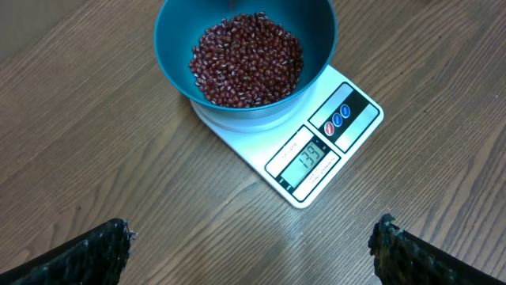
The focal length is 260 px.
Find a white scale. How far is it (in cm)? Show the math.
Position in the image: (297, 145)
Edge pixels: (244, 159), (330, 66)
Size in pixels = √((330 − 244)² + (159 − 66)²) = 127 px
Real size ≈ 15.0 cm
Distance from the camera = focal length × real size ÷ size in pixels = 260 × 15.0 ÷ 127 = 30.7 cm
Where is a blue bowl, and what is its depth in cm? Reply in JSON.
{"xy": [306, 16], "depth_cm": 27.1}
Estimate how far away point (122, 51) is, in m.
0.356
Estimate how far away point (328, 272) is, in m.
0.261
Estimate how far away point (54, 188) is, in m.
0.303
